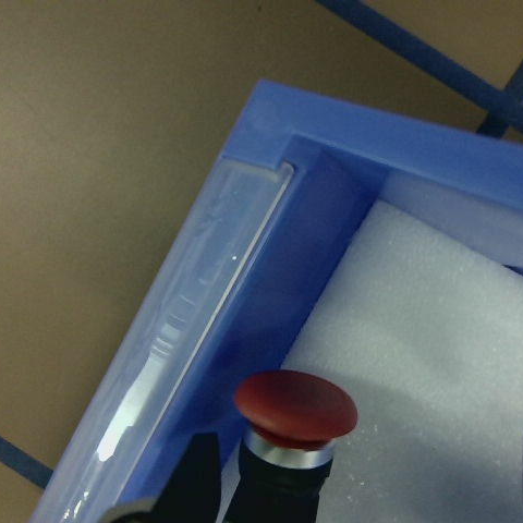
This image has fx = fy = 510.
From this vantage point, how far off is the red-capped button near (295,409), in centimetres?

14.5 cm.

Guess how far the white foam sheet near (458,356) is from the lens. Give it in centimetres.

18.2 cm.

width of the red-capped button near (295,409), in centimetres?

3.6 cm.

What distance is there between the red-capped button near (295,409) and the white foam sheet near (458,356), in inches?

2.7 in.

